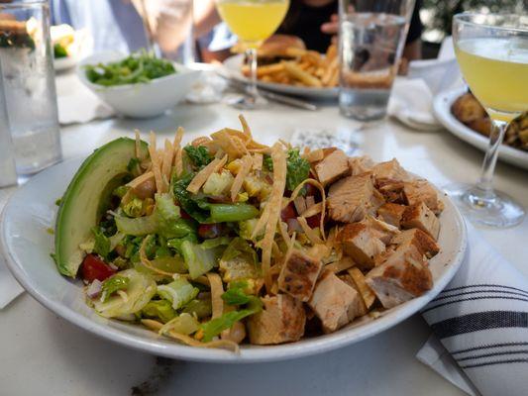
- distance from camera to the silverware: 96.9cm
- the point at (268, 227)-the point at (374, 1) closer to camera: The point at (268, 227)
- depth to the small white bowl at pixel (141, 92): 83.4cm
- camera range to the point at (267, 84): 96.0cm
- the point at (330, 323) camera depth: 49.4cm
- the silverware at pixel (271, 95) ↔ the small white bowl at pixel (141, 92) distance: 19.8cm
